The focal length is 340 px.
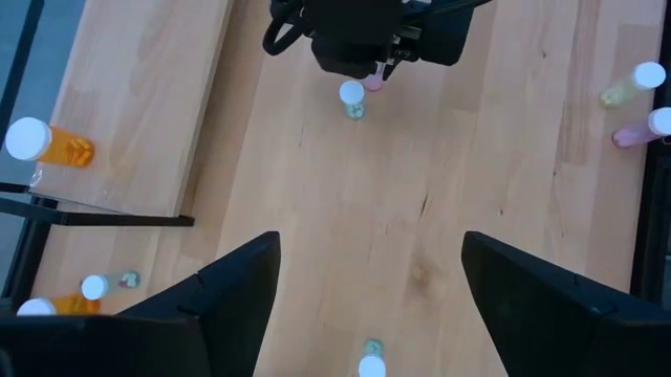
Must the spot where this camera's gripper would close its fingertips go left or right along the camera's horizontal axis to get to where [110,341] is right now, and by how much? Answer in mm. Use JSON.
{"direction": "left", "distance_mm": 37}

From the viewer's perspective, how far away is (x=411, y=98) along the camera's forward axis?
0.422 meters

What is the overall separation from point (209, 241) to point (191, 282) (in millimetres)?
387

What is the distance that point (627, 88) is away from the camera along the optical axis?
351 mm

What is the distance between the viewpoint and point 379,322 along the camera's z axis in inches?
15.54

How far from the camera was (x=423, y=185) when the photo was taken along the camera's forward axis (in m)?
0.408

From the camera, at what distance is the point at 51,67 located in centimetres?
147.6

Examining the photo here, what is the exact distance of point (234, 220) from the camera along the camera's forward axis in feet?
1.413

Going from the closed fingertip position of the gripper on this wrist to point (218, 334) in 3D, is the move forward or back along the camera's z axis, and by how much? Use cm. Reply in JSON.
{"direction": "back", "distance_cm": 4.3}

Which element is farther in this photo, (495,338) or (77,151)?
(77,151)

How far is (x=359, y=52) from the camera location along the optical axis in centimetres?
26.2

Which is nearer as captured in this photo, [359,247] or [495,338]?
[495,338]

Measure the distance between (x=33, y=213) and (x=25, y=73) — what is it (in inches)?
70.09

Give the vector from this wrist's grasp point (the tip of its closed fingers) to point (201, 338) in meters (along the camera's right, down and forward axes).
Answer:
(-0.035, 0.007, -0.049)

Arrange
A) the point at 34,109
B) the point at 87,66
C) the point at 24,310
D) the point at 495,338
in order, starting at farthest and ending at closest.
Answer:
the point at 34,109
the point at 87,66
the point at 24,310
the point at 495,338

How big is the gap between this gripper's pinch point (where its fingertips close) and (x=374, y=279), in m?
0.305

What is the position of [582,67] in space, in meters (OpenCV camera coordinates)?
(0.293, -0.150, 0.402)

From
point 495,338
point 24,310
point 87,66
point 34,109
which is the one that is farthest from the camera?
point 34,109

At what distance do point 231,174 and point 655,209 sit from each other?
0.495 m

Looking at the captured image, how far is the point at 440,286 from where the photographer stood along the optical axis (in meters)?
0.391

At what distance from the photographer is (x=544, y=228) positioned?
0.386 metres

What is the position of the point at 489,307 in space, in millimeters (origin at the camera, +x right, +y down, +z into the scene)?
(40, 30, 88)

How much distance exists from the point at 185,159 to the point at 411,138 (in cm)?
27.3

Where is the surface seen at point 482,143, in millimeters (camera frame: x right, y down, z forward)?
(173, -58, 405)

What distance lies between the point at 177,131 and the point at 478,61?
14.86 inches

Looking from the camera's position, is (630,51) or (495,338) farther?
(630,51)

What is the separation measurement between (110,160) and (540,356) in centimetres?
47.5
